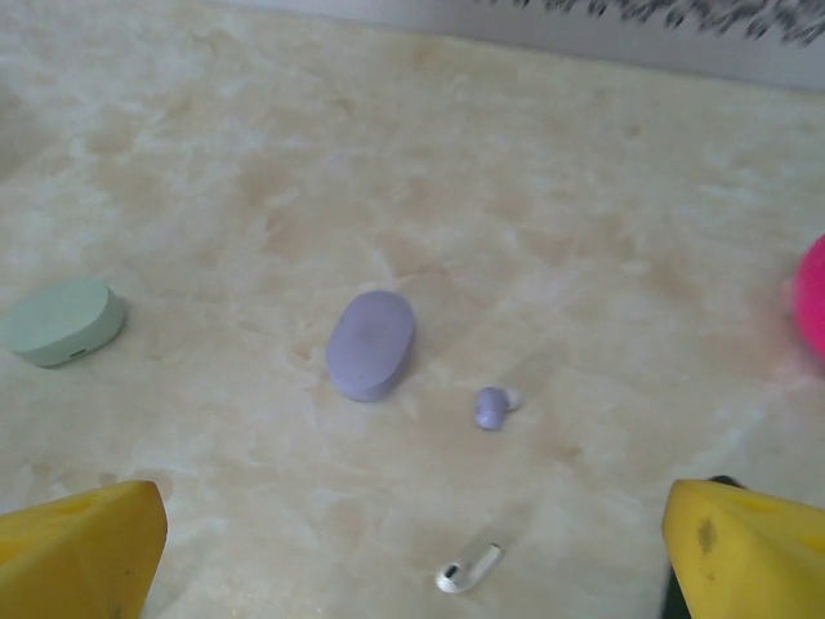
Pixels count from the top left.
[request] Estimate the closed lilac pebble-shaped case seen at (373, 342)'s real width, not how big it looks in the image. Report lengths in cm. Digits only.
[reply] 4.2
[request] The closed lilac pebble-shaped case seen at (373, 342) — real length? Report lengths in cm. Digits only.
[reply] 6.2
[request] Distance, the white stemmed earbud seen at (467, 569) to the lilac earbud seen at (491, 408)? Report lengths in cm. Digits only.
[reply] 7.5
